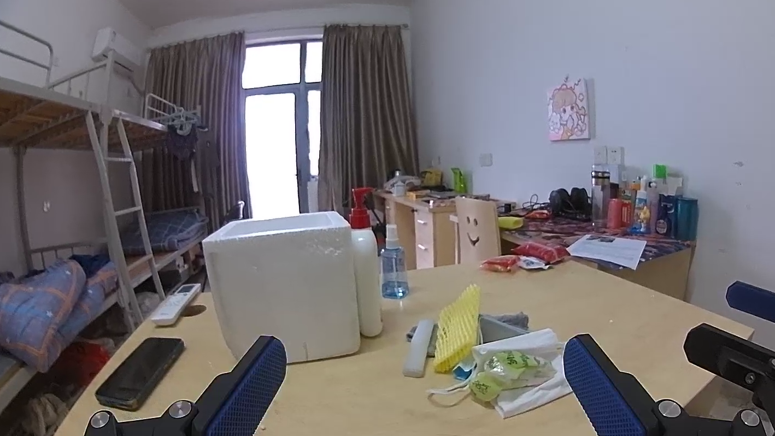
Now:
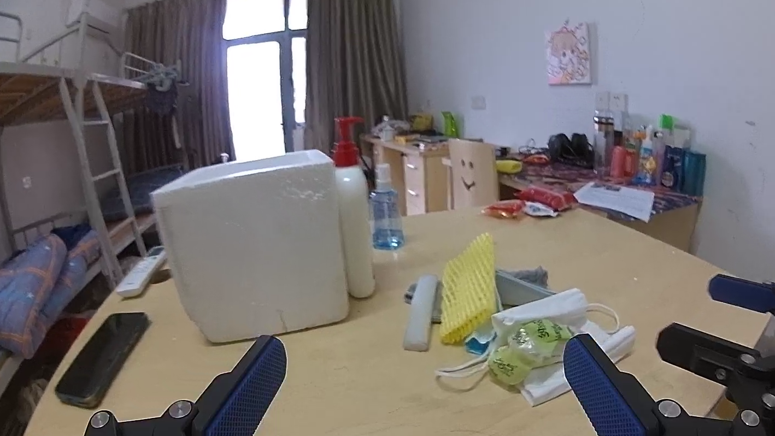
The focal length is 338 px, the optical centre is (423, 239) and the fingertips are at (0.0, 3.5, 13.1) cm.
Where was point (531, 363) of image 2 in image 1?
[502, 384]
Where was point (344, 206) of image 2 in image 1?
[358, 261]
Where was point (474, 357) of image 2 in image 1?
[459, 382]
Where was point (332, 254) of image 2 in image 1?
[347, 300]
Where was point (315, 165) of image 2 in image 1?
[336, 228]
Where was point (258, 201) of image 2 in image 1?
[290, 255]
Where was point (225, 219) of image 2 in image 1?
[262, 268]
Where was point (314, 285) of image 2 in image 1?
[331, 324]
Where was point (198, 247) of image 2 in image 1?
[238, 289]
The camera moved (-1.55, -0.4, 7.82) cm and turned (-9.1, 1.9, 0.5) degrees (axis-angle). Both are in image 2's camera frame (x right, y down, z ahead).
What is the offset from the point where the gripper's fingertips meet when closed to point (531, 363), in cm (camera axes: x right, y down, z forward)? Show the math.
Match in image 1: (502, 384)
Lens distortion: small
Without the rotation = (502, 384) rotated by (9.1, -1.9, -0.5) degrees = (487, 323)
Parallax in x = 487 - 531 = -44 px
Pixels from centre = 487 - 423 = 64 px
Depth = (focal length * move right - pixels from centre * move ahead) / parallax = (338 * (-1.55) - 64 * 7.82) / (-44) = (-523.9 - 500.48) / (-44) = -1024.38 / (-44) = 23.3 cm
Right of the camera ~ 8.1 cm
Down from the camera ~ 9.3 cm
Offset = (right, down, depth) - fingertips = (8.1, 9.3, 23.3) - (0.0, 3.5, 13.1) = (8.1, 5.8, 10.2) cm
Would closing now pinch that exact spot? no
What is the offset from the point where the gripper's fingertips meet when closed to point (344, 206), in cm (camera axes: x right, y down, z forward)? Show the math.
Match in image 1: (358, 261)
Lens distortion: small
Without the rotation = (358, 261) rotated by (9.1, -1.9, -0.5) degrees = (346, 208)
Parallax in x = 346 - 344 = 2 px, too small to triangulate
Depth ~ 33.5 cm
Right of the camera ~ -8.1 cm
Down from the camera ~ -3.3 cm
Offset = (right, down, depth) - fingertips = (-8.1, -3.3, 33.5) - (0.0, 3.5, 13.1) = (-8.1, -6.8, 20.4) cm
Would closing now pinch that exact spot? no
